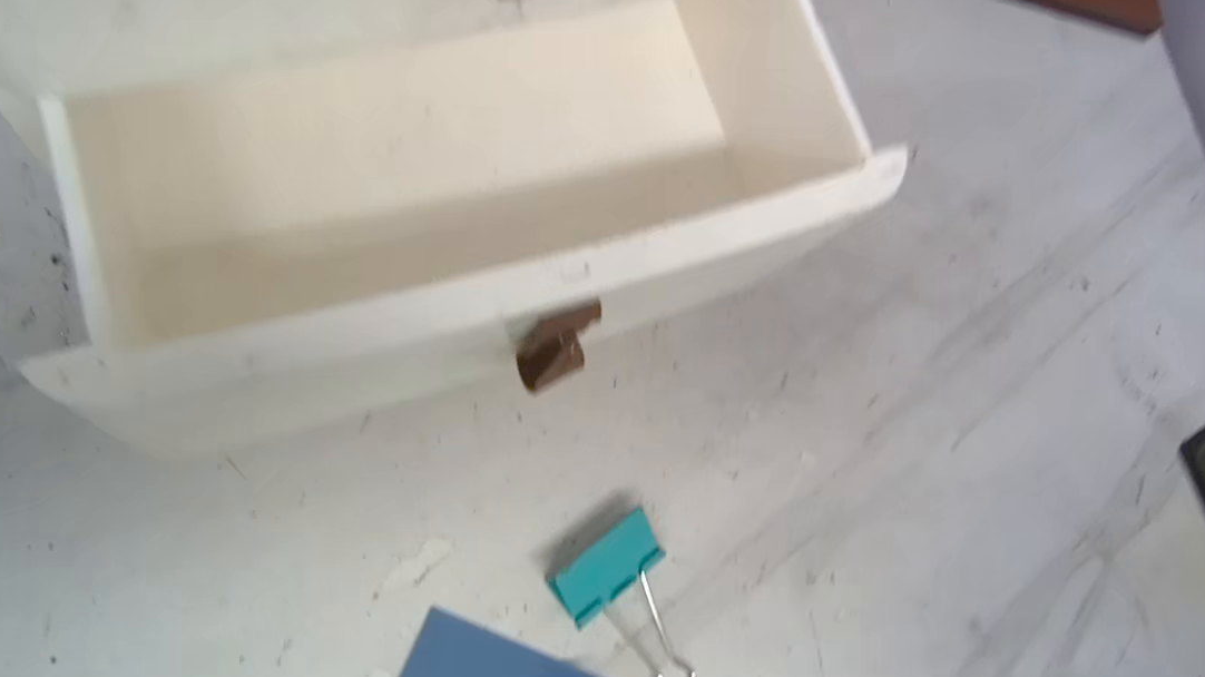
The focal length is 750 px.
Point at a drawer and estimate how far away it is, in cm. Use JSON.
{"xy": [331, 226], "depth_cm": 28.7}
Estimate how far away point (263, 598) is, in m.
0.30
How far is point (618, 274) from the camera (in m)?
0.23
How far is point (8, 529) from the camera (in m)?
0.28
